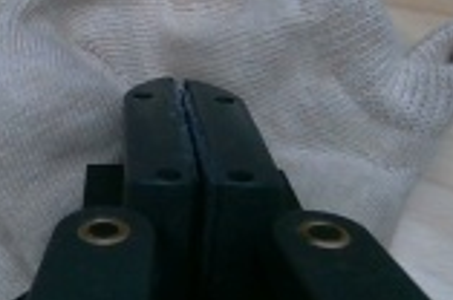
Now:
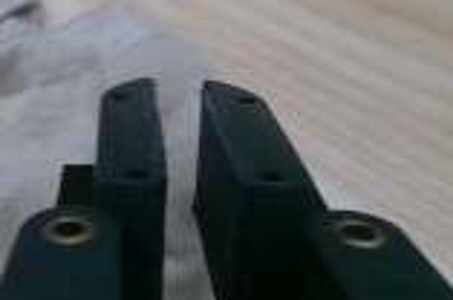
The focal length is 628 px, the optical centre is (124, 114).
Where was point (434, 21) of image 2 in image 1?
out of view
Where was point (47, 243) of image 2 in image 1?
on the gripper
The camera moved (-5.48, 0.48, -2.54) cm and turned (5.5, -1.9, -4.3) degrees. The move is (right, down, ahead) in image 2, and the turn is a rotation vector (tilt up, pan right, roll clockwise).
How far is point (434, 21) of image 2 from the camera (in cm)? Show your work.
Match in image 1: out of view, so can't triangulate
Depth by eye ≈ 16.8 cm
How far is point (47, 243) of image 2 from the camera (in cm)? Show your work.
Match in image 1: it moves with the camera, so can't triangulate
Depth by eye ≈ 6.8 cm
